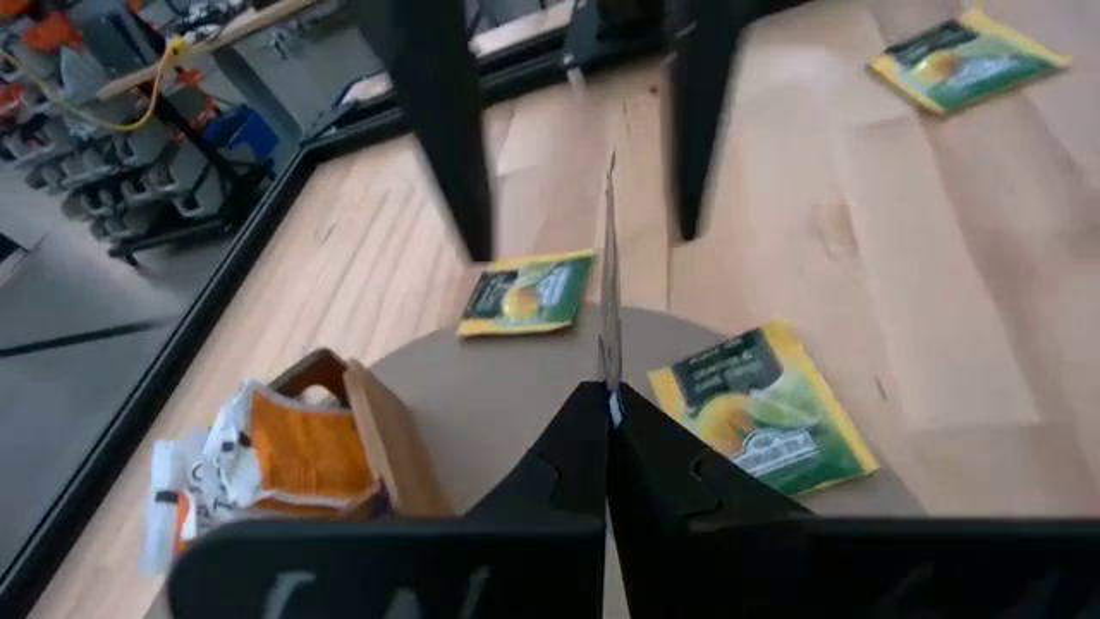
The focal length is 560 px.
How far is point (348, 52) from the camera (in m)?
3.414
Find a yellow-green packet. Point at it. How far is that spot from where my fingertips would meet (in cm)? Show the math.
Where the fingertips would meet: pixel (606, 411), depth ≈ 11.0 cm
Yellow-green packet: pixel (746, 394), depth ≈ 23.0 cm
Forward = object depth - fingertip depth = 23.0 - 11.0 = 12.0 cm
Right of the fingertips ≈ 7.0 cm
Down from the fingertips ≈ 1.4 cm
Total distance = √(forward² + right² + down²) = √(12.0² + 7.0² + 1.4²) = 14.0 cm
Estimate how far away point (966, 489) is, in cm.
18.5
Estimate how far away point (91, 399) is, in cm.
225.1
